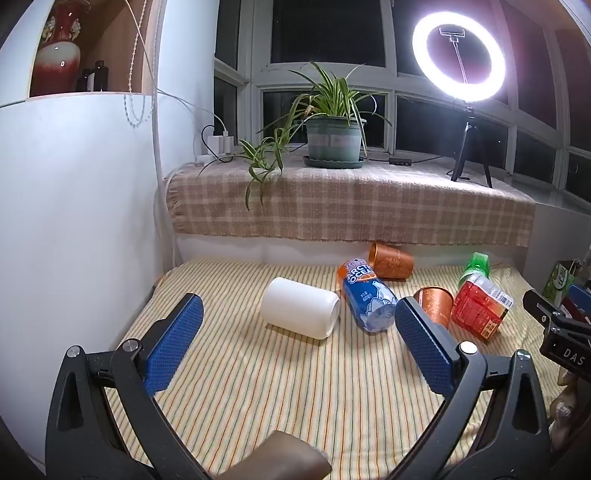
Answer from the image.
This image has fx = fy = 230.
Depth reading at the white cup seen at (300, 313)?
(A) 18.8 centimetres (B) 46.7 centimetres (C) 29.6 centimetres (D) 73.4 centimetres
(C)
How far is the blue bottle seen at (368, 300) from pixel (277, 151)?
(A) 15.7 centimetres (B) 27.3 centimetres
(B)
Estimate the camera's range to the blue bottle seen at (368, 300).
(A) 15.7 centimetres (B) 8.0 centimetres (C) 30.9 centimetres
(C)
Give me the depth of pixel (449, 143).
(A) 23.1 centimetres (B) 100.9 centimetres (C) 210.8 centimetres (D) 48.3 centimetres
(B)
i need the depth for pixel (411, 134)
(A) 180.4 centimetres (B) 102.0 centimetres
(B)
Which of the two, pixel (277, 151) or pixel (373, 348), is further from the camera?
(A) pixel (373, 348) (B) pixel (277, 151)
(B)
